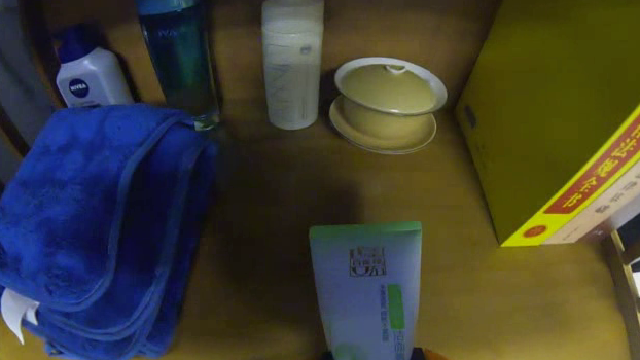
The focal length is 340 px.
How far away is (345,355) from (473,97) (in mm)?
260

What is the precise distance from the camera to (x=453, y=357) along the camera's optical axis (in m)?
0.17

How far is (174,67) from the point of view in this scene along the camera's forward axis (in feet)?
0.78

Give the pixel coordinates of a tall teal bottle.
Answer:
[177,37]

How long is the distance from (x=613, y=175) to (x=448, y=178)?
13.6 cm

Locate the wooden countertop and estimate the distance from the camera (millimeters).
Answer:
[529, 306], 185 millimeters

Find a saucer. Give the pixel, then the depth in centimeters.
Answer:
(387, 144), 26.4 centimeters

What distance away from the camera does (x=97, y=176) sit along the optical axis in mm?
154

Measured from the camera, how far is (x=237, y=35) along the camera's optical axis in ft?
0.83

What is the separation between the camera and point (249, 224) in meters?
0.23

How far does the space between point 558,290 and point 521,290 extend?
0.04 metres

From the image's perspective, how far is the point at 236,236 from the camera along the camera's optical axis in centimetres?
22.3

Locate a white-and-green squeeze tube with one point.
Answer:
(367, 327)

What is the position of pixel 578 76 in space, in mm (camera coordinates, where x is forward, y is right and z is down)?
(135, 134, -72)

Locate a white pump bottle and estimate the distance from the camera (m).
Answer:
[293,48], 0.231 m

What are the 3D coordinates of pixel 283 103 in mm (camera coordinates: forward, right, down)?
(271, -31, -73)

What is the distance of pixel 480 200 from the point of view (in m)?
0.24

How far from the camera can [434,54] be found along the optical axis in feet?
0.87

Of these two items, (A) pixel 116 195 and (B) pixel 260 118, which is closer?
(A) pixel 116 195

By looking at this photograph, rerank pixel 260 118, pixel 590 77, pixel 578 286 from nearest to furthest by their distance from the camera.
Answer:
pixel 590 77
pixel 578 286
pixel 260 118

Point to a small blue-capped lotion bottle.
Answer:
[87,72]

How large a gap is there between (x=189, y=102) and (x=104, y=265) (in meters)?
0.18

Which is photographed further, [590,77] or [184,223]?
[184,223]
